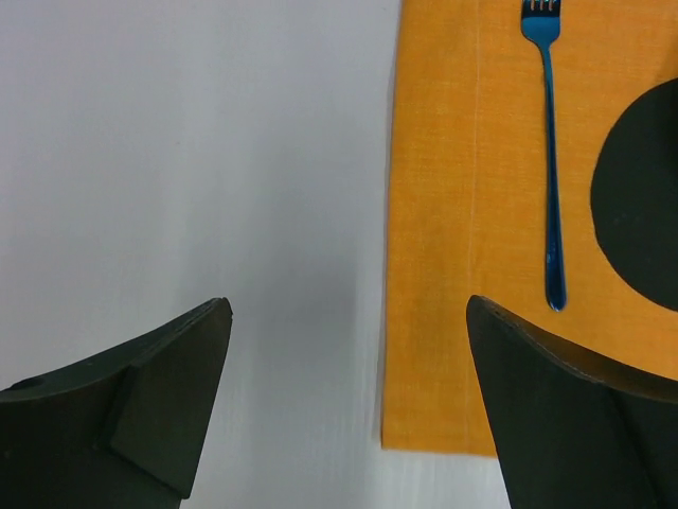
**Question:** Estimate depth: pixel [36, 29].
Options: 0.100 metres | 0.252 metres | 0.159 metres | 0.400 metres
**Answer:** 0.252 metres

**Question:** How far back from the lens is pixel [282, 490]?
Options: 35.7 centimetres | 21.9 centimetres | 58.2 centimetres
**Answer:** 21.9 centimetres

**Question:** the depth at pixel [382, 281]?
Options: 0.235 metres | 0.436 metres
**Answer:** 0.235 metres

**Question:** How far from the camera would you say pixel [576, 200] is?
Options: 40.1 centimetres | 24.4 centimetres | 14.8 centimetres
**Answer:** 24.4 centimetres

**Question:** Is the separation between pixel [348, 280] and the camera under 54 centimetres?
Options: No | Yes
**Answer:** Yes

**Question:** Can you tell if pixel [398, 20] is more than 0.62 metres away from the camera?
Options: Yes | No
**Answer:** No

